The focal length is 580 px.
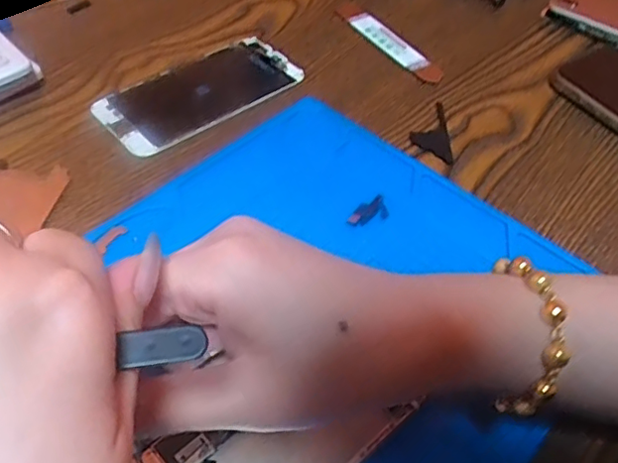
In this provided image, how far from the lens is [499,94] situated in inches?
16.38

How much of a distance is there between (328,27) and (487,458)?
338mm

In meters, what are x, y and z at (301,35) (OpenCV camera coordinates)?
(-0.006, -0.149, 0.445)

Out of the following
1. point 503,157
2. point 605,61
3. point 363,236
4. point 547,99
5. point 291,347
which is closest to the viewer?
point 291,347

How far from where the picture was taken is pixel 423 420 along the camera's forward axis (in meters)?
0.25

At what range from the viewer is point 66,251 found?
0.13 m

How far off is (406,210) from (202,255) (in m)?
0.18

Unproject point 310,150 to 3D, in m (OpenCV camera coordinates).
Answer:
(0.001, -0.050, 0.357)

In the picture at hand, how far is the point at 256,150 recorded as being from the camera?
14.06 inches

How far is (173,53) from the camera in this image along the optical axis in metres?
0.42

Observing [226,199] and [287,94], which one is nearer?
[226,199]

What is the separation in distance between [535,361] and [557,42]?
344 millimetres

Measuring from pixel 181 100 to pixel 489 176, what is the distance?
7.98 inches

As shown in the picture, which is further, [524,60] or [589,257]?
[524,60]

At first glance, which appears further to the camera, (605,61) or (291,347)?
(605,61)

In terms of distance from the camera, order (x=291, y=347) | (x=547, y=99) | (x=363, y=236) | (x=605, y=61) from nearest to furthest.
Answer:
(x=291, y=347) < (x=363, y=236) < (x=547, y=99) < (x=605, y=61)

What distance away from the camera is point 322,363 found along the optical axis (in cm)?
17.4

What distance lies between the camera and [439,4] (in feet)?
1.58

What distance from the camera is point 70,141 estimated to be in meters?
0.35

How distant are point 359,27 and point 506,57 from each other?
0.11 metres

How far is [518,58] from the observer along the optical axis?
17.41 inches

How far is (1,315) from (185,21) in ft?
1.26

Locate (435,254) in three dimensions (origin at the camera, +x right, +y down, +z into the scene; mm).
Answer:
(69, 12, 317)
